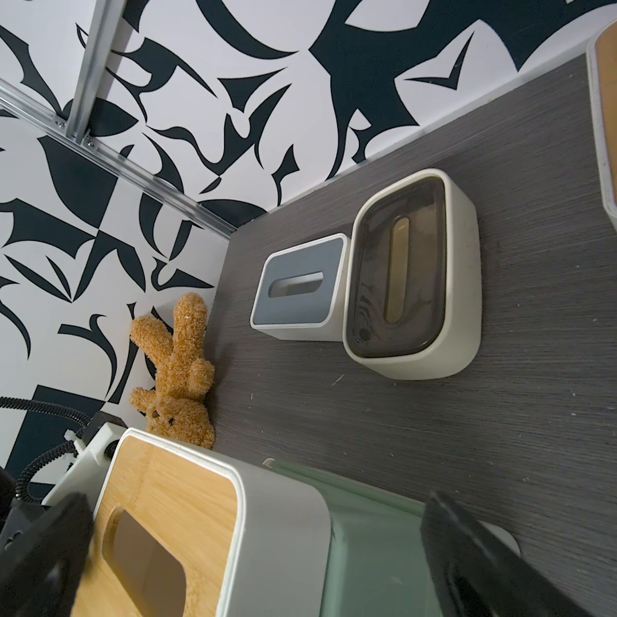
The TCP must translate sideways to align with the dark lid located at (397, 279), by fourteen centimetres right.
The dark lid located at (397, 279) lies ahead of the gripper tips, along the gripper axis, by twenty-seven centimetres.
